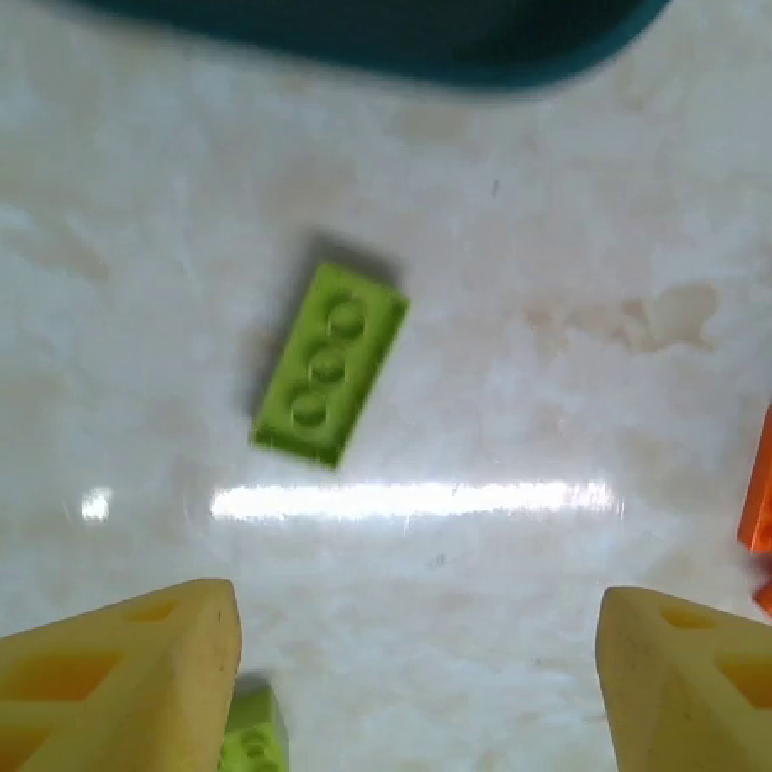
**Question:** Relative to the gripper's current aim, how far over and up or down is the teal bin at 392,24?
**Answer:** left: 0.8 cm, up: 7.9 cm

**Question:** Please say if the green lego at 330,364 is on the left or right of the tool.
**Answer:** left

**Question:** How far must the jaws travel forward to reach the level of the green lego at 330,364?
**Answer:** 12.6 cm

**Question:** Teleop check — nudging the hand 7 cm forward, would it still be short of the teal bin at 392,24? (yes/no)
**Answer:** yes

